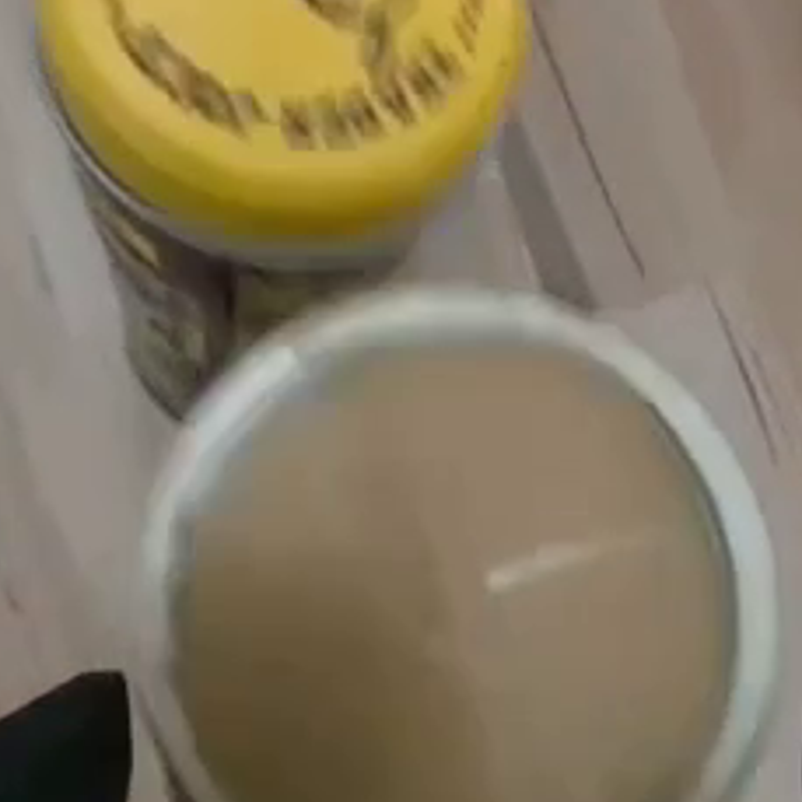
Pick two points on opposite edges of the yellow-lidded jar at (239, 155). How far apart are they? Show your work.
Actual size ≈ 3.9 cm
Opposite edges: (78, 155), (474, 155)
Size in pixels = 474 − 78 = 396 px
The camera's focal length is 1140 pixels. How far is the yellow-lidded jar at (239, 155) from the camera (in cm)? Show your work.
Distance = focal length × actual size / size in pixels = 1140 × 3.9 / 396 = 11.2 cm
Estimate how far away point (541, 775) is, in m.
0.097
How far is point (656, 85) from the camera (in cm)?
23.2
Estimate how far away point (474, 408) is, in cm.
10.1
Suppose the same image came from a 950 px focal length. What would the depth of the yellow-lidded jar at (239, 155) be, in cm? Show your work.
Distance = focal length × actual size / size in pixels = 950 × 3.9 / 396 = 9.4 cm
